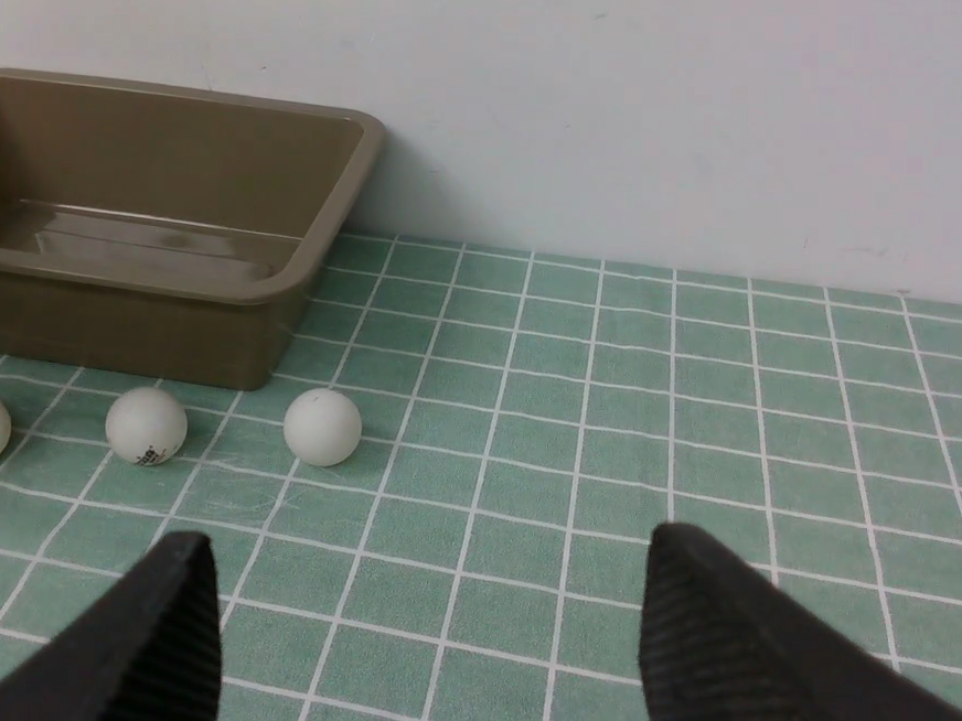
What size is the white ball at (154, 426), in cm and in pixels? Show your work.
Physical size ≈ 4.0 cm
Edges: (105, 426), (186, 426)
Apparent size = 186 - 105 = 81 px
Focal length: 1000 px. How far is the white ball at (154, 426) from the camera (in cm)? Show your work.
Depth = focal length × physical size / apparent size = 1000 × 4.0 / 81 = 49.4 cm
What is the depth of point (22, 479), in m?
0.514
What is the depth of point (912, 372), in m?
0.597
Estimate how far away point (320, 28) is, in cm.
63.1
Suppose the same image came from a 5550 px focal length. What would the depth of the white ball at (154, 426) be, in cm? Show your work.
Depth = focal length × physical size / apparent size = 5550 × 4.0 / 81 = 274.1 cm
